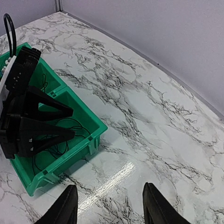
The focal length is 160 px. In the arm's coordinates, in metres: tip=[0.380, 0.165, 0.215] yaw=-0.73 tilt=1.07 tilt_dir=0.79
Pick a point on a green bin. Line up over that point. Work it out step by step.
Green bin: at (80, 150)
Where the gripper would land: (102, 203)
Gap right in the image ≈ -0.036 m
Gap up in the image ≈ 0.083 m
Image right, in the arm's axes = (cos(yaw), sin(yaw)) = (cos(-0.73), sin(-0.73)) = (0.745, -0.667)
Image up, in the arm's axes = (-sin(yaw), cos(yaw)) = (0.667, 0.745)
Move = gap right × image right + gap up × image up = -0.036 × (0.745, -0.667) + 0.083 × (0.667, 0.745) = (0.029, 0.086) m
Target = tip + move = (0.380, 0.165) + (0.029, 0.086) = (0.409, 0.251) m
Length of the move = √(0.029² + 0.086²) = 0.091 m
Lined up before moving (within 0.02 m)? 0.091 ≥ 0.02, so no
